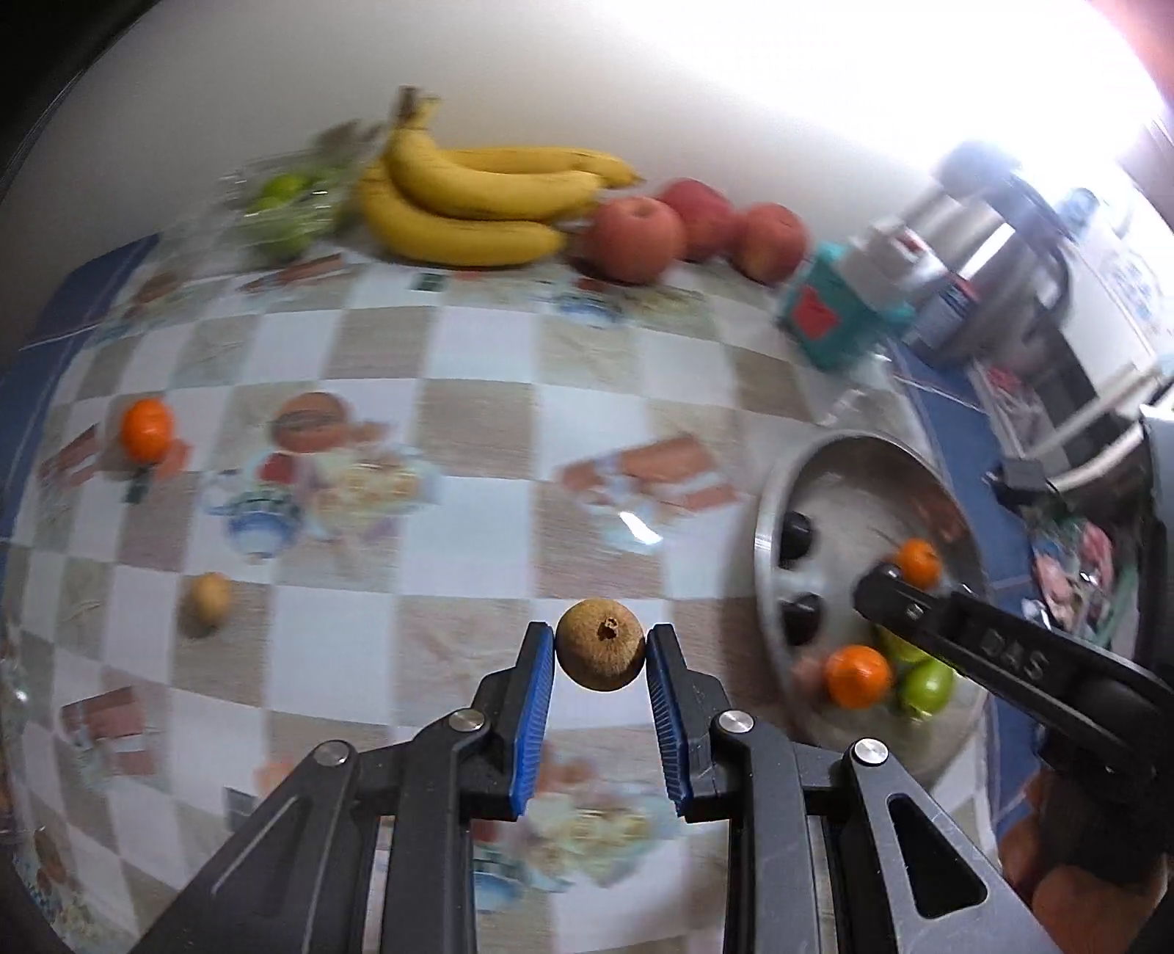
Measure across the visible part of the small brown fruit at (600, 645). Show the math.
True size ≈ 2.5 cm
Opposite edges: (600, 598), (600, 690)
Size in pixels = 690 − 598 = 92 px
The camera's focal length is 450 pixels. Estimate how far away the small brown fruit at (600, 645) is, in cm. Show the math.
Distance from the camera = focal length × true size ÷ size in pixels = 450 × 2.5 ÷ 92 = 12.2 cm
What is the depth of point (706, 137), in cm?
29.8
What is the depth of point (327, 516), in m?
0.199
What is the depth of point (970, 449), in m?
0.362
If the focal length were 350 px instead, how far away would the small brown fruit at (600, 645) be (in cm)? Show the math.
Distance from the camera = focal length × true size ÷ size in pixels = 350 × 2.5 ÷ 92 = 9.5 cm
